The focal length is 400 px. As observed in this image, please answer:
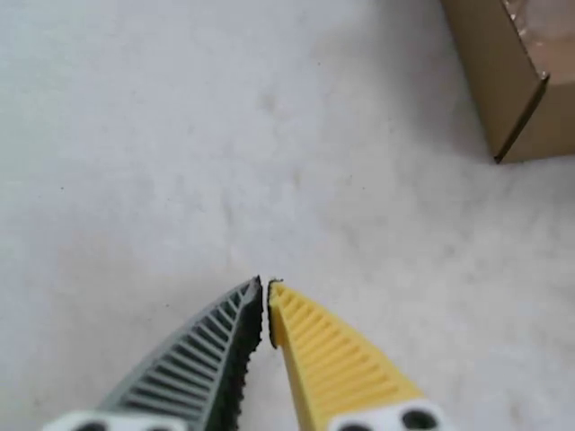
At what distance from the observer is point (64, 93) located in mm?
248

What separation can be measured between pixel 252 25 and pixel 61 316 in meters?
0.186

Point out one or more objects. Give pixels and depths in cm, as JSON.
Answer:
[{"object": "table", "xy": [181, 135], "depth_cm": 21.7}]

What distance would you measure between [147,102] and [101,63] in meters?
0.052

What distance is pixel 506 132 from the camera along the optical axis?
161 mm

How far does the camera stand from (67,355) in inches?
7.11

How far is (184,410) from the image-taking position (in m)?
0.082

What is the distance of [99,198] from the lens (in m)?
0.211

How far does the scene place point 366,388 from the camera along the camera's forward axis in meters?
0.088

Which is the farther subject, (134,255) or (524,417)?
(134,255)

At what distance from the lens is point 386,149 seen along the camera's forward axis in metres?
0.190

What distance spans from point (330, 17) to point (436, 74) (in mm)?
72

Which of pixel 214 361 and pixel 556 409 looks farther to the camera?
pixel 556 409

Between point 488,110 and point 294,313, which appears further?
point 488,110

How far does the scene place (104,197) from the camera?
0.692 feet

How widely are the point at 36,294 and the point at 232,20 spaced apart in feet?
0.607

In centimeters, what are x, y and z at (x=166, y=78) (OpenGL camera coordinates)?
(-7.1, 8.0, -23.5)

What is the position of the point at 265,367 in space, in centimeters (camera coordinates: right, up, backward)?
(-0.9, -6.0, -16.2)
